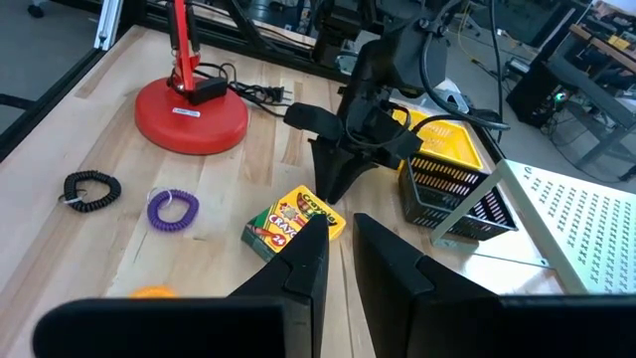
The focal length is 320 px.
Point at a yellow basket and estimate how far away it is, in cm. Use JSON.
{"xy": [447, 144], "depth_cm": 59.0}
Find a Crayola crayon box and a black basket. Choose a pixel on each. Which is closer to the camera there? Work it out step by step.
Crayola crayon box: at (274, 227), depth ≈ 34.9 cm
Black basket: at (435, 182), depth ≈ 51.6 cm
Compare the depths: 34.9 < 51.6
Answer: Crayola crayon box
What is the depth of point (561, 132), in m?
3.050
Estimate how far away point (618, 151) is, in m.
2.819
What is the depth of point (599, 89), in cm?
272.3
